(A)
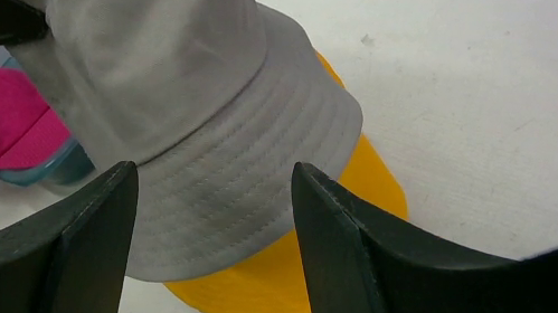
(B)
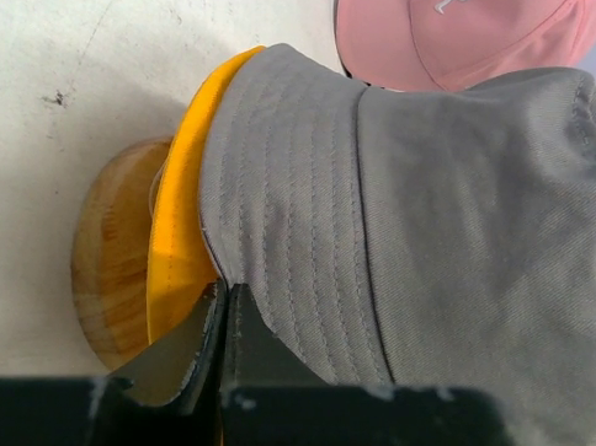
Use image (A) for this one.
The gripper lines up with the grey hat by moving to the left.
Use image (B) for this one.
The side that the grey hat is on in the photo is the right.
